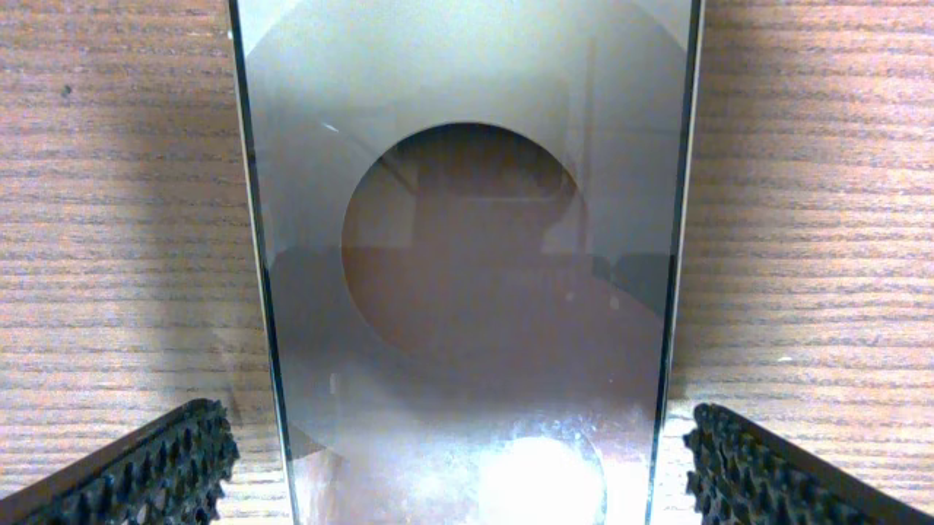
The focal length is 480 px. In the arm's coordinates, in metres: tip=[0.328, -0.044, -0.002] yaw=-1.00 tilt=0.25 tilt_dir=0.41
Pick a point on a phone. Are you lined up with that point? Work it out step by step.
Phone: at (464, 129)
Going straight down, the gripper lands at: (465, 426)
Offset right in the image ≈ 0.000 m
Offset up in the image ≈ 0.059 m
Image right, in the arm's axes = (cos(yaw), sin(yaw)) = (cos(-1.00), sin(-1.00)) = (0.540, -0.841)
Image up, in the arm's axes = (-sin(yaw), cos(yaw)) = (0.841, 0.540)
Move = offset right × image right + offset up × image up = 0.000 × (0.540, -0.841) + 0.059 × (0.841, 0.540) = (0.050, 0.032) m
Target = tip + move = (0.328, -0.044) + (0.050, 0.032) = (0.378, -0.012) m
Length of the move = √(0.050² + 0.032²) = 0.059 m
Lined up (within 0.02 m)? 0.059 ≥ 0.02, so no
